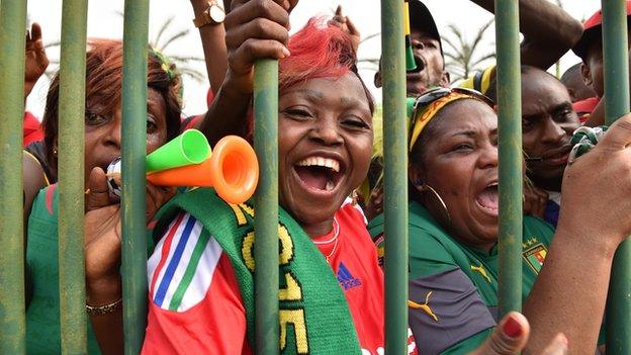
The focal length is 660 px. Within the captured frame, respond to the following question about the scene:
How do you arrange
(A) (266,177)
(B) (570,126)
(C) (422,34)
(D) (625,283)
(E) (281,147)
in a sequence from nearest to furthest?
(A) (266,177) → (D) (625,283) → (E) (281,147) → (B) (570,126) → (C) (422,34)

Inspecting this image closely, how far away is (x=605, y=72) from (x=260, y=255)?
83 centimetres

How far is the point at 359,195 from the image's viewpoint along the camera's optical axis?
10.4ft

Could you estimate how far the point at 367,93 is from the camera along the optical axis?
6.65 feet

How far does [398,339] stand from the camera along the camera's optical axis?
1180 millimetres

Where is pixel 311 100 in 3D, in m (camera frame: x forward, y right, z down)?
(1.79, -0.01, -0.21)

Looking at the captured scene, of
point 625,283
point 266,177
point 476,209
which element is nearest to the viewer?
point 266,177

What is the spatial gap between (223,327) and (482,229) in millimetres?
1305

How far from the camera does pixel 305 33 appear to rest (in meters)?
1.91

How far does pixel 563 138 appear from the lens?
9.09ft

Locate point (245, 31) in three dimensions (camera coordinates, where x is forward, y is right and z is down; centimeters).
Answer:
(127, -14, -28)

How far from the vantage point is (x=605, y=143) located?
54.4 inches

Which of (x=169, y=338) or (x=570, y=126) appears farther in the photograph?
(x=570, y=126)

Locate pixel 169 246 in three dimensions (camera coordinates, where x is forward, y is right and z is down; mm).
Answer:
(1337, -298, 140)

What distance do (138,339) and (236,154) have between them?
37 centimetres

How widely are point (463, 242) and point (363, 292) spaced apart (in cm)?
71

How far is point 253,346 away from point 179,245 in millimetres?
262

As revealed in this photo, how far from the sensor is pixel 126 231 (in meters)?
1.14

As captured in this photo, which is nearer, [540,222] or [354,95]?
[354,95]

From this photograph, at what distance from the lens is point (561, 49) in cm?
305

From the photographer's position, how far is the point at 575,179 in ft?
4.65

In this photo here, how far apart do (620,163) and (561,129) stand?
146 centimetres
